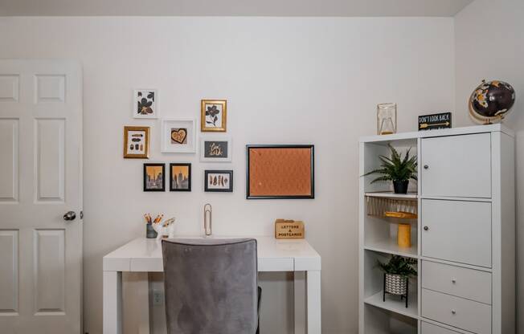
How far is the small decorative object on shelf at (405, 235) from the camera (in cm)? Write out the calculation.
Opposite edges: (404, 223), (404, 248)
True size ≈ 17.7 cm
Size in pixels = 248 - 223 = 25 px
Focal length ≈ 280 px
Distance = focal length × true size / size in pixels = 280 × 17.7 / 25 = 198.2 cm
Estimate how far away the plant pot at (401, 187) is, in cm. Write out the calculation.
Opposite edges: (392, 183), (408, 183)
True size ≈ 11.1 cm
Size in pixels = 408 - 392 = 16 px
Distance = focal length × true size / size in pixels = 280 × 11.1 / 16 = 194.2 cm
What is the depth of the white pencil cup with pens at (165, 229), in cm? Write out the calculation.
Opposite edges: (162, 218), (162, 238)
True size ≈ 15.3 cm
Size in pixels = 238 - 218 = 20 px
Distance = focal length × true size / size in pixels = 280 × 15.3 / 20 = 214.2 cm
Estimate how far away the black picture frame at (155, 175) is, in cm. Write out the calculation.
Opposite edges: (154, 163), (154, 191)
True size ≈ 23.1 cm
Size in pixels = 191 - 163 = 28 px
Distance = focal length × true size / size in pixels = 280 × 23.1 / 28 = 231.0 cm
